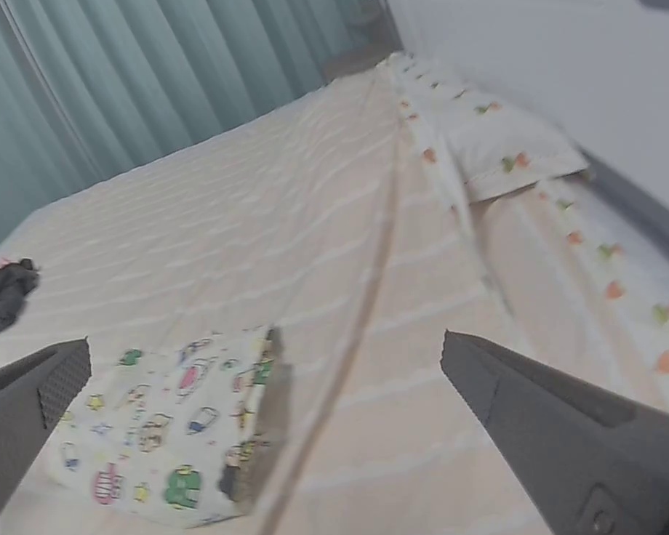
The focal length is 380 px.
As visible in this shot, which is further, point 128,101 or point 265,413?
point 128,101

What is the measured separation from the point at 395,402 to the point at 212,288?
37.6 centimetres

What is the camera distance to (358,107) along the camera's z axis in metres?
0.77

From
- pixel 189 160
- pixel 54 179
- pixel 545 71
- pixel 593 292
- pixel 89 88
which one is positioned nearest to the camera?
pixel 593 292

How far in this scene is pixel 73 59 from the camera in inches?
54.38

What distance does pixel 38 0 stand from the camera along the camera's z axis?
114.5 centimetres

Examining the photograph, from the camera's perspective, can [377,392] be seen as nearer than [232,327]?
Yes

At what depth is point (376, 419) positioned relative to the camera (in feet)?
1.25

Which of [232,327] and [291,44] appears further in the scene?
[291,44]

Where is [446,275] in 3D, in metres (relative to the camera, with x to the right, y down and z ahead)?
(0.130, 0.012, 0.450)

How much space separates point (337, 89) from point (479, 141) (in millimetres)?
518

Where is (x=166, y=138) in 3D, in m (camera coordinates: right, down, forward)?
(-0.867, -0.644, 1.743)

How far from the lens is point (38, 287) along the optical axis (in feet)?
2.85

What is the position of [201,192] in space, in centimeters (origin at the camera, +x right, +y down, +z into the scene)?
(-36.9, -19.8, 99.7)

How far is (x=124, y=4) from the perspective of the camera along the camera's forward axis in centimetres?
127.1

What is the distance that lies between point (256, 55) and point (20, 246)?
1.36 m

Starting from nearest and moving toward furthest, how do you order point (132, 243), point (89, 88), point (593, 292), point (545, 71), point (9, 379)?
point (9, 379) → point (593, 292) → point (545, 71) → point (132, 243) → point (89, 88)

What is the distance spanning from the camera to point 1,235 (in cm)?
197.2

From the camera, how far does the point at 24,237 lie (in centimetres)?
127.1

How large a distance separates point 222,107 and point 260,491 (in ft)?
5.69

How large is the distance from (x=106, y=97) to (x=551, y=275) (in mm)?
1983

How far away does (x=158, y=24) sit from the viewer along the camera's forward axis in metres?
1.37

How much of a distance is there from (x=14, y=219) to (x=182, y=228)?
199.2cm
